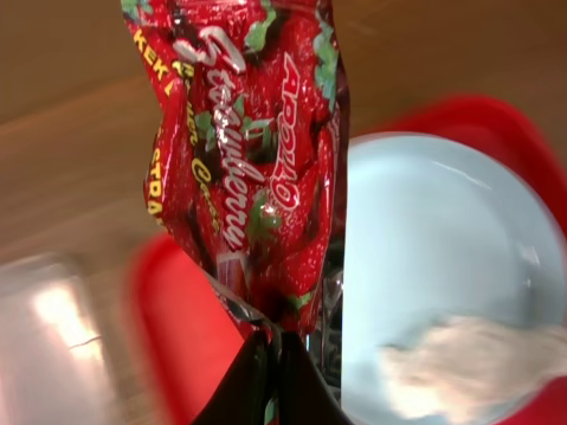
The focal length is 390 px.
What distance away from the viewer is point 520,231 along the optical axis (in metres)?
0.242

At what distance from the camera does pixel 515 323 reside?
0.780 ft

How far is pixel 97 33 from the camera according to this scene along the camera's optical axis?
0.306m

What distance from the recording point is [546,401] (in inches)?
9.28

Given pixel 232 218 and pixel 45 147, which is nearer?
pixel 232 218

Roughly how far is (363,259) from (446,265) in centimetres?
5.3

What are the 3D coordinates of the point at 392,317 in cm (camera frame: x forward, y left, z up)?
(24.6, -7.0, -6.7)

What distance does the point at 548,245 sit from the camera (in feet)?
0.765

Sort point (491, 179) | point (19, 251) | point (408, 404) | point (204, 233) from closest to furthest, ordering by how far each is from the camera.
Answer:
point (204, 233)
point (408, 404)
point (491, 179)
point (19, 251)

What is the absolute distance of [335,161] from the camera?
0.294 feet

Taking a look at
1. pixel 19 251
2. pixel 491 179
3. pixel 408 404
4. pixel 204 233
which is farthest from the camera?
pixel 19 251

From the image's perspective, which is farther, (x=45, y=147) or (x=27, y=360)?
(x=45, y=147)

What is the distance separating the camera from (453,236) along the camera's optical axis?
9.88 inches

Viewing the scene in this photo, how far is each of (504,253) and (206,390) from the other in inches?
8.39

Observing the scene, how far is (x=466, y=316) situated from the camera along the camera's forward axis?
24.2 centimetres

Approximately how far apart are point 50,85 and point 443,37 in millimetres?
306

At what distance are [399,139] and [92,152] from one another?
0.224 meters

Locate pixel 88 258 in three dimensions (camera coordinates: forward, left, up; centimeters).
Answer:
(27.6, 14.2, -3.4)

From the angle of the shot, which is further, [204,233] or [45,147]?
[45,147]

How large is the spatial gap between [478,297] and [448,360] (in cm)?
5.1

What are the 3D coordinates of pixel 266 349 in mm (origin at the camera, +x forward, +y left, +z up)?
(85, 4, -30)

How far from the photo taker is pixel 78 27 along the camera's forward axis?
0.308 meters

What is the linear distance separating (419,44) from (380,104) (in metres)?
0.056
